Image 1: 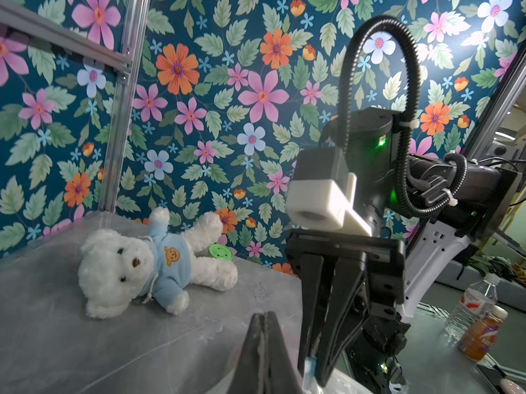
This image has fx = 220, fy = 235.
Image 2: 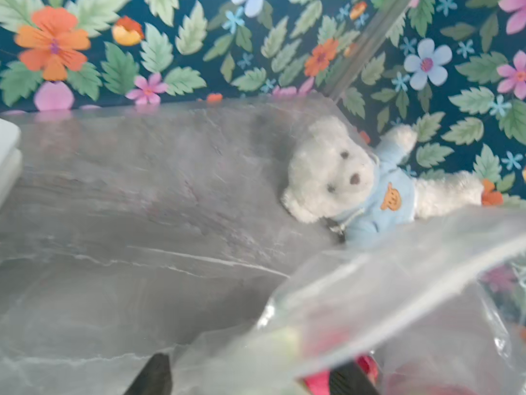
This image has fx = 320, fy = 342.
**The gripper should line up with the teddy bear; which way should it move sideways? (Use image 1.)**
left

